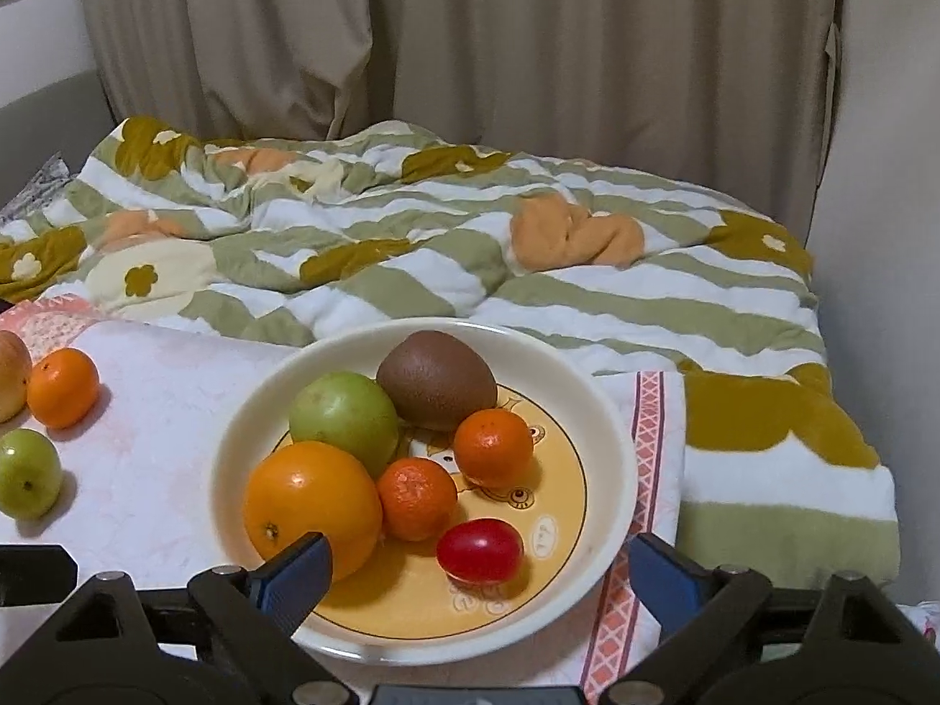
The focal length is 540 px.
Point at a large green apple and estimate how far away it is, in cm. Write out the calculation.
Pixel: (343, 410)
Edges: (298, 393), (398, 440)
Size in the image = √((398 - 298)² + (440 - 393)²) = 110 px
Real size ≈ 5.2 cm
Distance from the camera = focal length · real size / size in the image = 540 · 5.2 / 110 = 25.5 cm
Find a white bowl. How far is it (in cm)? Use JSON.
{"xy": [523, 365], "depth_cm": 29.5}
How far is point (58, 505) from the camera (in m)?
0.248
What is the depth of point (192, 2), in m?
1.006
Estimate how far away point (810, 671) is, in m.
0.054
